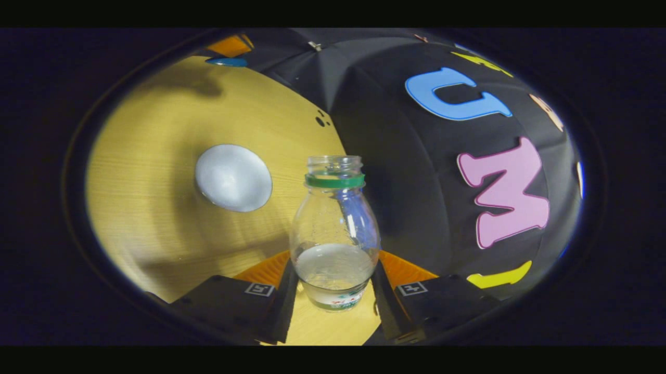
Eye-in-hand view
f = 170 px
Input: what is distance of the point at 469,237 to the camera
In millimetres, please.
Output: 365
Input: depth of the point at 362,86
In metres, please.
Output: 0.488
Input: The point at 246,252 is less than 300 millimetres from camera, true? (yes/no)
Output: yes
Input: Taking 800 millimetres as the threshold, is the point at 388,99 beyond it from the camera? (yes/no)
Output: no
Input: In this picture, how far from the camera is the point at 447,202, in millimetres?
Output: 414
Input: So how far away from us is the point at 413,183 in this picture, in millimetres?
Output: 483
